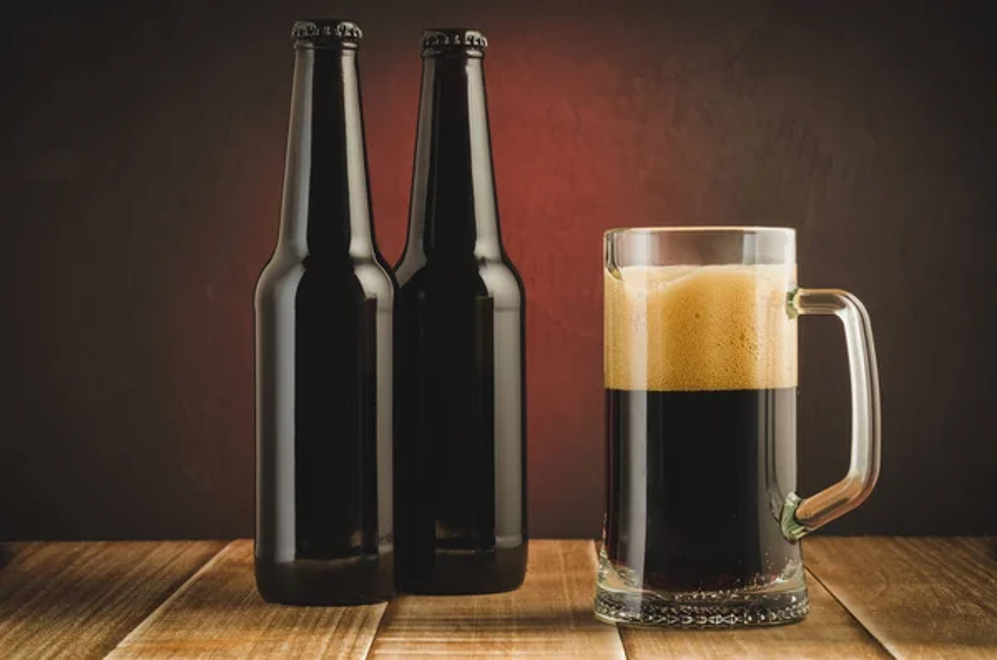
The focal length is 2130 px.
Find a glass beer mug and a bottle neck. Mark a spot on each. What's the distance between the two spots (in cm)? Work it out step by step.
Glass beer mug: pixel (715, 428), depth ≈ 81.9 cm
Bottle neck: pixel (326, 158), depth ≈ 87.3 cm
Offset across the image ≈ 18.8 cm
Depth offset = 87.3 − 81.9 = 5.4 cm
Total distance = √(offset across the image² + depth offset²) = √(18.8² + 5.4²) = 19.6 cm
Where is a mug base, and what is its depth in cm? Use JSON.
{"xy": [698, 604], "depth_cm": 81.8}
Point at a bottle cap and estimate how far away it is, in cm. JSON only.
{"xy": [326, 32], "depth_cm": 87.1}
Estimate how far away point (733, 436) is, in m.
0.821
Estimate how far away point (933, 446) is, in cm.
106.8
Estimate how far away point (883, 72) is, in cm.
105.5
